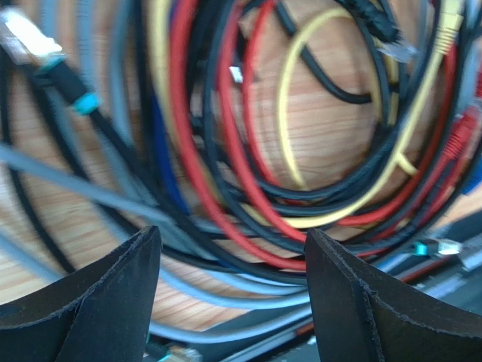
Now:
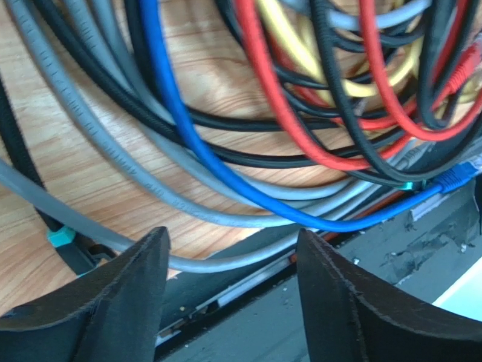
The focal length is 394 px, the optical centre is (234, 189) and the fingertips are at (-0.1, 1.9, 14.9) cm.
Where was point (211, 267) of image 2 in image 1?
[213, 338]
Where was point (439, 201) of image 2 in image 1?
[454, 286]
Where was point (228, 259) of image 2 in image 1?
[229, 332]
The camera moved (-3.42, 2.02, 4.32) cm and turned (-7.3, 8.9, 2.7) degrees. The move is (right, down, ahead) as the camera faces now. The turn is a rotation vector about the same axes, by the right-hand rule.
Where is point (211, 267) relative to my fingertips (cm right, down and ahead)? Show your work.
Same point in image 1: (213, 338)
Lens distortion: small
Without the rotation = (213, 338) rotated by (7.3, -8.9, -2.7) degrees = (158, 287)
Parallax in x = 158 - 211 = -53 px
Pixels from centre = 158 - 234 = -76 px
Depth = (focal length * move right - pixels from centre * move ahead) / parallax = (394 * (-3.42) - (-76) * 4.32) / (-53) = (-1347.48 - (-328.32)) / (-53) = -1019.16 / (-53) = 19.2 cm
Right of the camera = (x - centre x) * depth / focal length = (211 - 234) * 19.2 / 394 = -1.1 cm
Down from the camera = (y - centre y) * depth / focal length = (267 - 189) * 19.2 / 394 = 3.8 cm
Offset = (right, down, depth) - fingertips = (-1.1, 3.8, 19.2) - (-0.1, 1.9, 14.9) = (-1.0, 1.9, 4.3) cm
Between the fingers? no
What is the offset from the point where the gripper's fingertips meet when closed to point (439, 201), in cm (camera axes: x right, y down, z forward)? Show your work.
Same point in image 1: (454, 286)
Lens distortion: small
Without the rotation = (454, 286) rotated by (7.3, -8.9, -2.7) degrees = (379, 221)
Parallax in x = 379 - 439 = -60 px
Pixels from centre = 379 - 234 = 145 px
Depth = (focal length * move right - pixels from centre * move ahead) / parallax = (394 * (-3.42) - 145 * 4.32) / (-60) = (-1347.48 - 626.4) / (-60) = -1973.88 / (-60) = 32.9 cm
Right of the camera = (x - centre x) * depth / focal length = (439 - 234) * 32.9 / 394 = 17.1 cm
Down from the camera = (y - centre y) * depth / focal length = (201 - 189) * 32.9 / 394 = 1.0 cm
Offset = (right, down, depth) - fingertips = (17.1, 1.0, 32.9) - (-0.1, 1.9, 14.9) = (17.2, -0.9, 18.0) cm
Between the fingers? no
